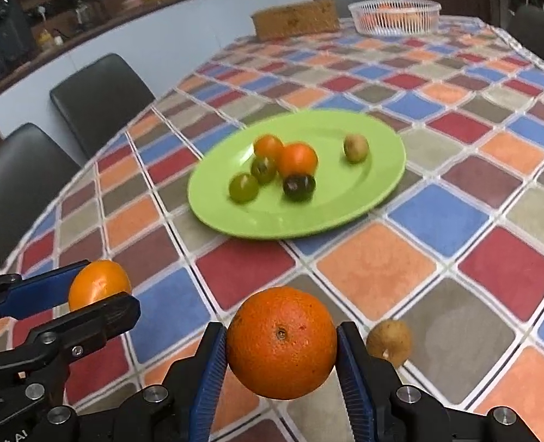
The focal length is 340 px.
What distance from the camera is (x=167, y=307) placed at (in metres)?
0.248

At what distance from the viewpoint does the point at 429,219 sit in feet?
0.815

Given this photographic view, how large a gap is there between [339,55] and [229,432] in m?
0.690

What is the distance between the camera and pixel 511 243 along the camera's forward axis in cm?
20.9

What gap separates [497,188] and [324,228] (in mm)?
171

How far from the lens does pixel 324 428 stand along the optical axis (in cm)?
15.6

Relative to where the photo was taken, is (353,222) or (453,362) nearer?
(453,362)

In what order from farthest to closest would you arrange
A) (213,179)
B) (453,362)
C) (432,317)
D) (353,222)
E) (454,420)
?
(213,179), (353,222), (432,317), (453,362), (454,420)

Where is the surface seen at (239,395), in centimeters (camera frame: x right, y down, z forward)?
(-2.0, 10.5, 18.2)

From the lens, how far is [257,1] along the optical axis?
5.531ft

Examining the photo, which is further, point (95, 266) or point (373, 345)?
point (373, 345)

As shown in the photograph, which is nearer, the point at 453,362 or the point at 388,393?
the point at 388,393

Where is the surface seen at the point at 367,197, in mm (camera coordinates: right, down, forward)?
(76, -20, 260)

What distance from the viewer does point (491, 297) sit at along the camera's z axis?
18.4cm

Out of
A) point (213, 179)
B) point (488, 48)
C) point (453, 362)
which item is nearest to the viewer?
point (453, 362)

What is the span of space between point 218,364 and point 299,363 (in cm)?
2.5

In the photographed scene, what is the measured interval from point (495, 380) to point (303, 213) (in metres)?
0.191

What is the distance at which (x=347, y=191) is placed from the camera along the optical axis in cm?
28.8

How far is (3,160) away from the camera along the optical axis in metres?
0.661

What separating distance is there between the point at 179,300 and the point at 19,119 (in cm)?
94.8

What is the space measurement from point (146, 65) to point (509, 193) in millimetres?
1465

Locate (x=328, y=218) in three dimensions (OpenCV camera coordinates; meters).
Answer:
(0.042, -0.002, 0.252)

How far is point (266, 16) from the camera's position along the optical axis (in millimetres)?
865
